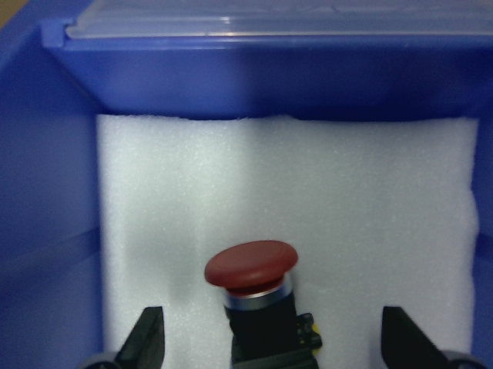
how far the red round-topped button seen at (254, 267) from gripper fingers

About 0.030 m straight-line.

